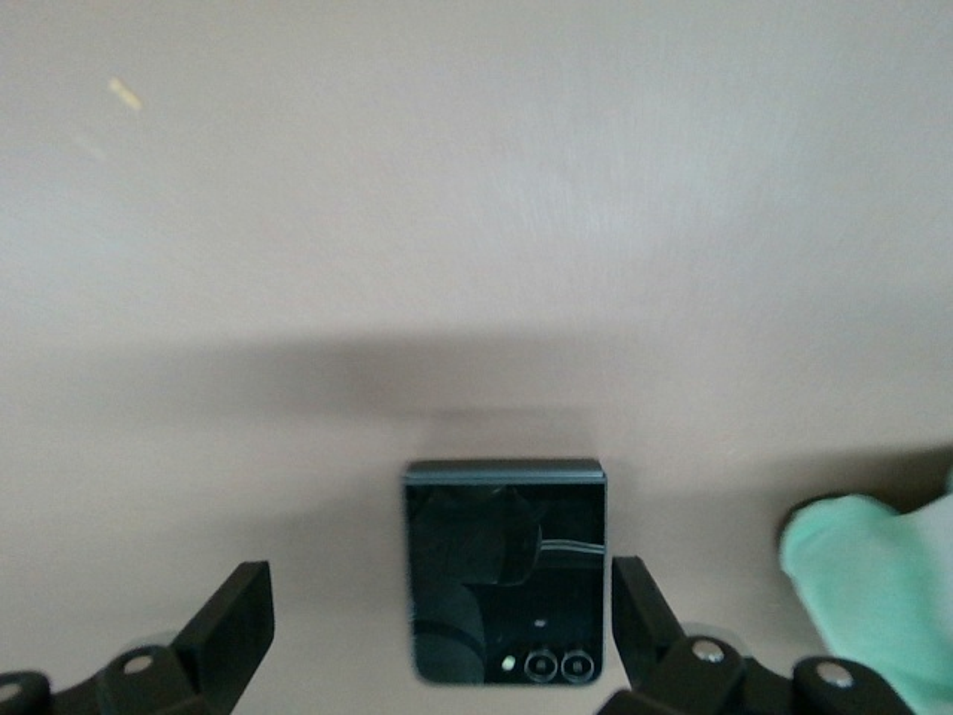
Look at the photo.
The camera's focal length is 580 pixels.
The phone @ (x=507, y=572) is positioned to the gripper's right.
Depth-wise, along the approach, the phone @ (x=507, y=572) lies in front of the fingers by 2.9cm.
